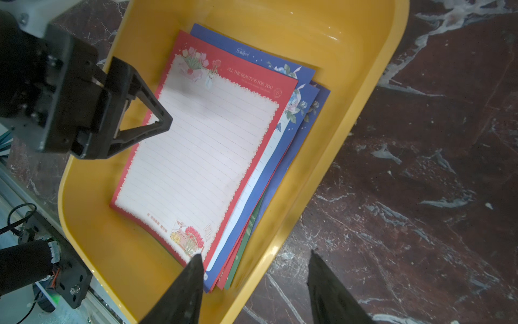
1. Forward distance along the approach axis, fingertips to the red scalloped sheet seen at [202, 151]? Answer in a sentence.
Along the tool axis, the red scalloped sheet seen at [202, 151] sits beyond the tool tip by 14.6 cm.
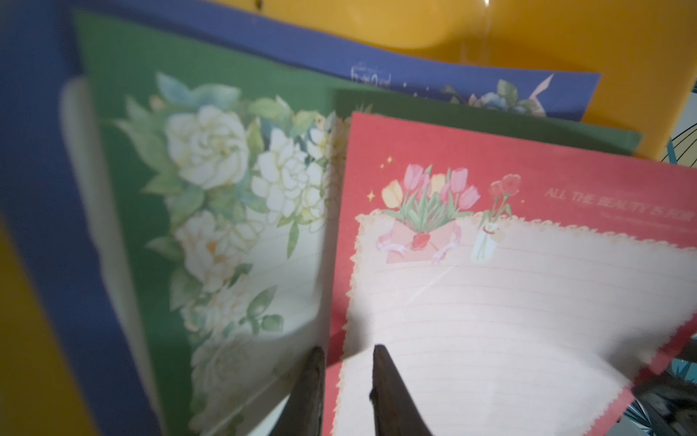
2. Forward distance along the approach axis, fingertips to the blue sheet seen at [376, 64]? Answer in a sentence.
Along the tool axis, the blue sheet seen at [376, 64] sits beyond the tool tip by 2.2 cm.
